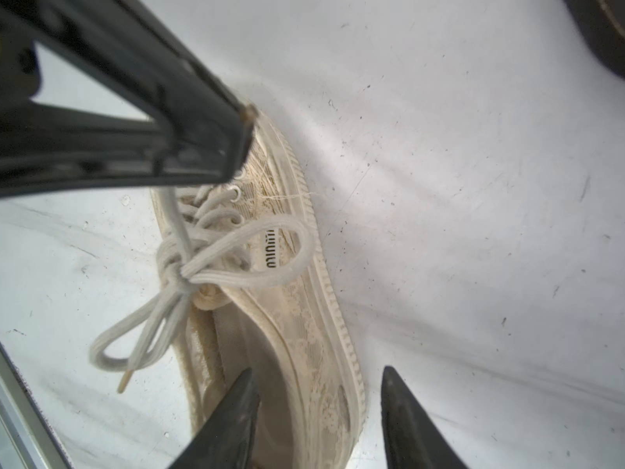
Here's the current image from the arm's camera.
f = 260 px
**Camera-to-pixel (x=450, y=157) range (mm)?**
169

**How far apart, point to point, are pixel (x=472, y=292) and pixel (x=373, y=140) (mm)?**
112

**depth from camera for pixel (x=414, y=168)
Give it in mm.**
174

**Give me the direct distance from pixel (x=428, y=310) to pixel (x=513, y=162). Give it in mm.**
100

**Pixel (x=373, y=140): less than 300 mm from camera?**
yes

